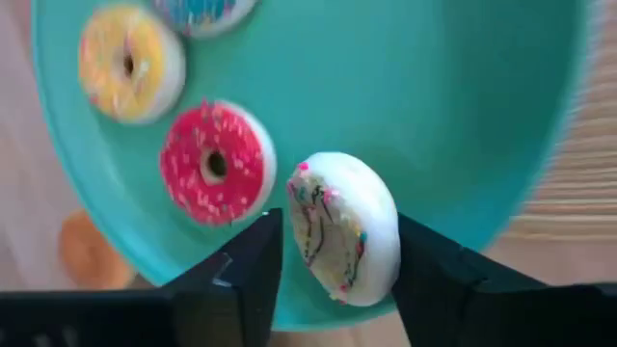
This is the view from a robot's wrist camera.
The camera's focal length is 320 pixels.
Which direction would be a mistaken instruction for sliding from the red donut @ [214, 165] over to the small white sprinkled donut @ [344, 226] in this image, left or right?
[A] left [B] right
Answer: A
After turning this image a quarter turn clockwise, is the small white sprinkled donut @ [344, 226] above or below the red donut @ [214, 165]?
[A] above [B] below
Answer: B
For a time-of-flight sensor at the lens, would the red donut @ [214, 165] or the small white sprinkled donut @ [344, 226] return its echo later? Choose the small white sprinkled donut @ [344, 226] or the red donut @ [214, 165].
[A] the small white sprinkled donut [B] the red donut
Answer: B
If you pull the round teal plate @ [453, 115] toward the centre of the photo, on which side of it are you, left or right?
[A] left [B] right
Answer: A
